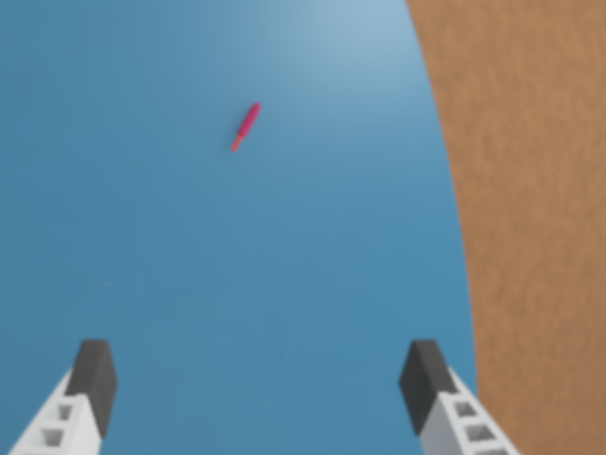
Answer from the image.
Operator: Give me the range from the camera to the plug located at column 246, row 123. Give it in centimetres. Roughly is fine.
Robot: About 38 cm from the camera.
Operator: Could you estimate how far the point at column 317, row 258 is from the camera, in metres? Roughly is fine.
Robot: Maybe 0.43 m.
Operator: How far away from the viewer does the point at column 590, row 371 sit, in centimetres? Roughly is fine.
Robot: I'd say 204 cm.
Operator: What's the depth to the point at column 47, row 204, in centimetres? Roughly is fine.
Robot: The depth is 34 cm.
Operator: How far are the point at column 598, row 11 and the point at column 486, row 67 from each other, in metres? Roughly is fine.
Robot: That's roughly 0.84 m.
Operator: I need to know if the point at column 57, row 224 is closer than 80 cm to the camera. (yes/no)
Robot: yes
